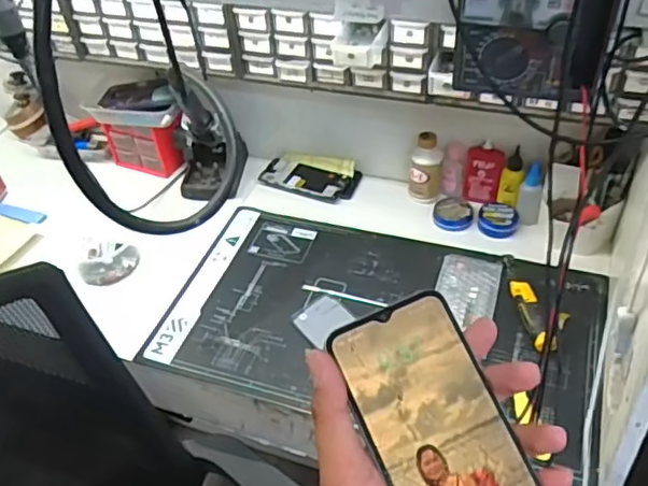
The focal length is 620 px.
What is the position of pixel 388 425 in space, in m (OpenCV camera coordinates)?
(0.034, 0.096, 0.325)

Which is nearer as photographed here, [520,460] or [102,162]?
[520,460]

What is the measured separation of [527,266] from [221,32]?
21.20 inches

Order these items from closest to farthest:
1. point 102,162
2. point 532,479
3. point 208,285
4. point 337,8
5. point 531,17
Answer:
point 532,479
point 531,17
point 337,8
point 208,285
point 102,162

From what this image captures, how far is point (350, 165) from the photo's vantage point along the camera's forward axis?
3.469ft

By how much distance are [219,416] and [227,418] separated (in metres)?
0.014

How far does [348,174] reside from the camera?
1059 millimetres

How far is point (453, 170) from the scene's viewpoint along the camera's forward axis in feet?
3.226

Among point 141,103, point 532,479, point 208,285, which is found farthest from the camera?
point 141,103

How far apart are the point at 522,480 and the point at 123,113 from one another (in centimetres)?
89.2

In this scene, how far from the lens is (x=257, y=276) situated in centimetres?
92.8

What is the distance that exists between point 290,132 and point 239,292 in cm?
33.5

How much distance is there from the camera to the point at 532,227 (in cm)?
93.8

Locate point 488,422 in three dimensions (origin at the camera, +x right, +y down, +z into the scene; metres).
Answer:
(0.088, 0.096, 0.331)

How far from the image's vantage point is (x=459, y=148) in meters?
0.957

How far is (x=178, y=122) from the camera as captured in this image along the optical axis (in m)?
1.018

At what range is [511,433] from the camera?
32.9 centimetres

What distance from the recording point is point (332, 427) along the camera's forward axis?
31.7 cm

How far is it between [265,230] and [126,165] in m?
0.352

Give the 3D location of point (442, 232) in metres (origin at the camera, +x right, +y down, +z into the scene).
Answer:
(0.188, -0.016, 0.975)

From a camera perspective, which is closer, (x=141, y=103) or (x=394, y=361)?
(x=394, y=361)

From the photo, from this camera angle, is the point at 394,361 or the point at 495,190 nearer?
the point at 394,361

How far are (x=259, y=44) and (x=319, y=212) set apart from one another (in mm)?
289
